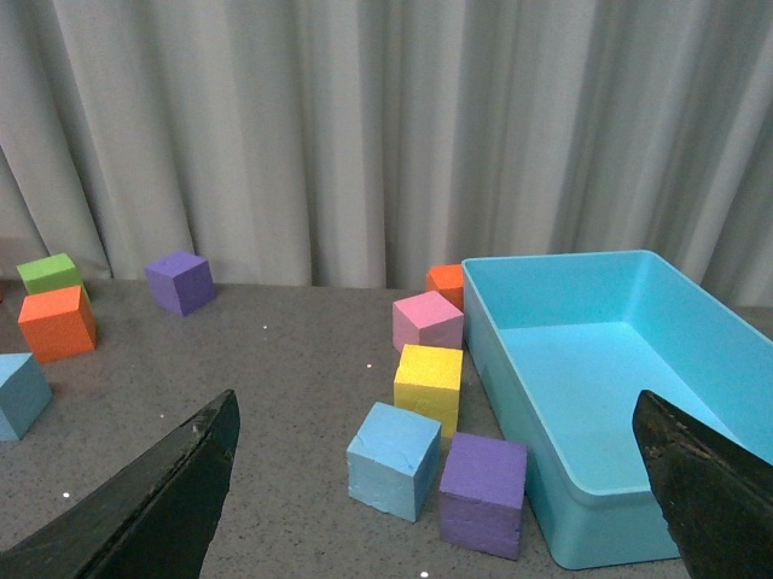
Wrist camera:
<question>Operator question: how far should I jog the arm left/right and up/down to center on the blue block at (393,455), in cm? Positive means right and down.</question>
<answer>-0.4, +22.3</answer>
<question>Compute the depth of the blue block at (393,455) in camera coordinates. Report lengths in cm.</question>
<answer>37.0</answer>
